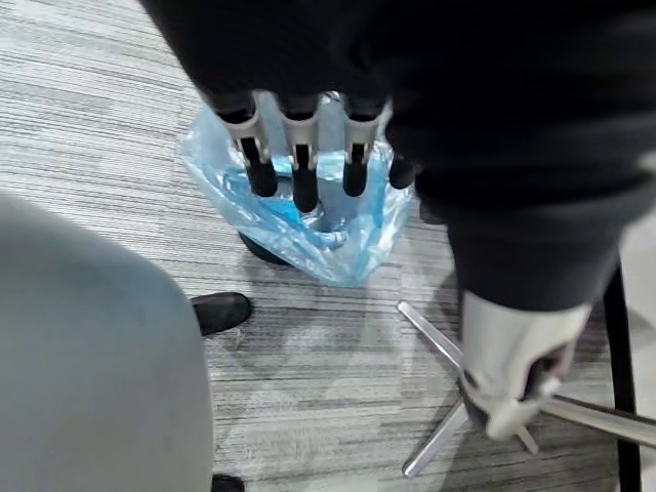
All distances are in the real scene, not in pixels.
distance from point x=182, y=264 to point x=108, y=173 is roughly 19.9cm
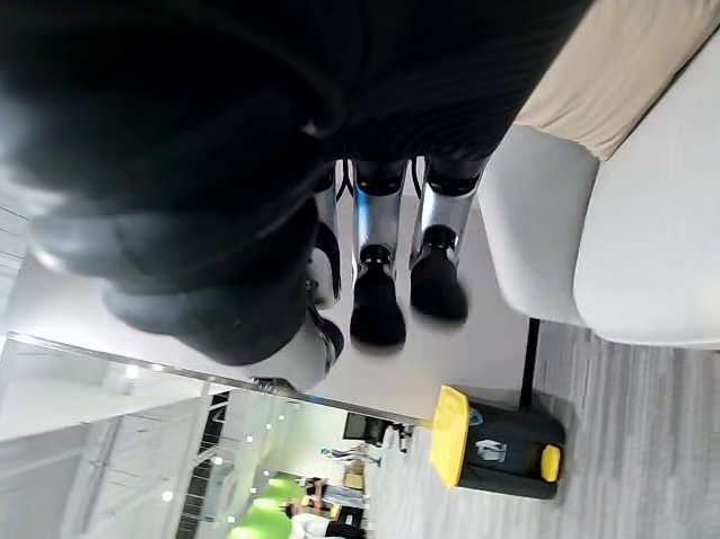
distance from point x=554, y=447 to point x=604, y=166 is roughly 104.6cm
